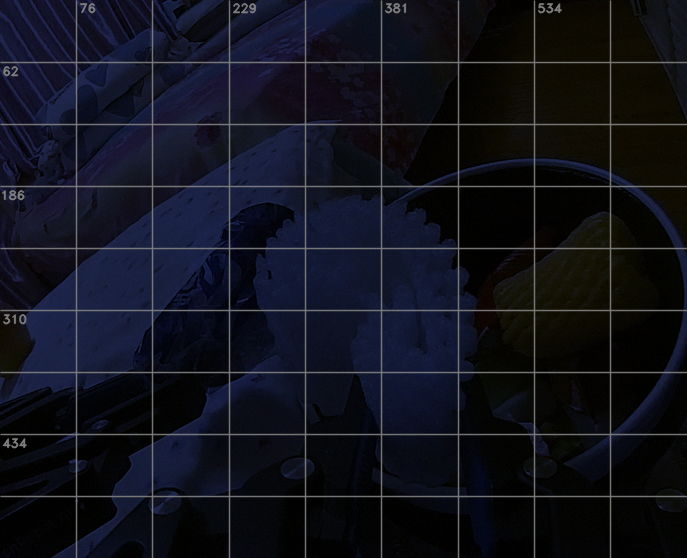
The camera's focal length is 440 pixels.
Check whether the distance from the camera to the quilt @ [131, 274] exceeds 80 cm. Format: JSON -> {"answer": false}
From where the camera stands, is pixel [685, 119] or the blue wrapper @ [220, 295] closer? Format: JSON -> {"answer": "blue wrapper @ [220, 295]"}
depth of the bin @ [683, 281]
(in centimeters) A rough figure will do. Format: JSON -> {"answer_cm": 14}
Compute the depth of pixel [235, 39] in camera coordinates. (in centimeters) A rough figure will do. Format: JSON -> {"answer_cm": 178}
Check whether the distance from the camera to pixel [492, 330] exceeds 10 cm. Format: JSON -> {"answer": true}
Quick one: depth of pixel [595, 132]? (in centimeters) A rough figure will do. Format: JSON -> {"answer_cm": 94}
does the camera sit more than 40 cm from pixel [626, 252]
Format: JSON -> {"answer": false}
